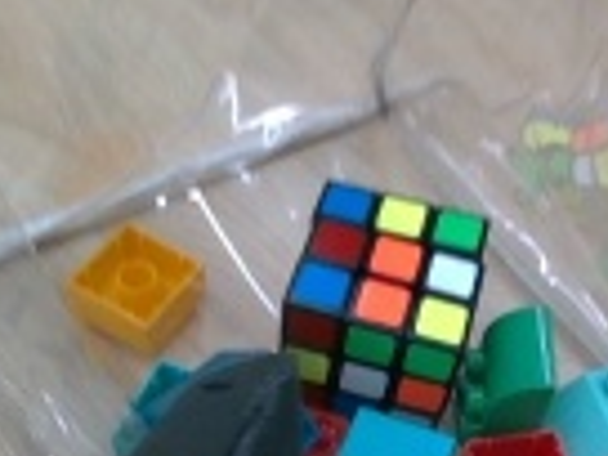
Q: How far from the camera would you say the point at column 440, row 46 is? Give it in cm.
A: 45.6 cm.
Q: Tell me the distance from the camera to the point at column 270, row 328. Give it in cm.
A: 35.3 cm.
Q: Which one is more distant from the lens: the point at column 266, row 82 or the point at column 359, row 239?
A: The point at column 266, row 82.
Q: What is the distance between the point at column 359, row 239 and the point at column 64, row 422, measured point to point? Give it in cm.
A: 11.2 cm.
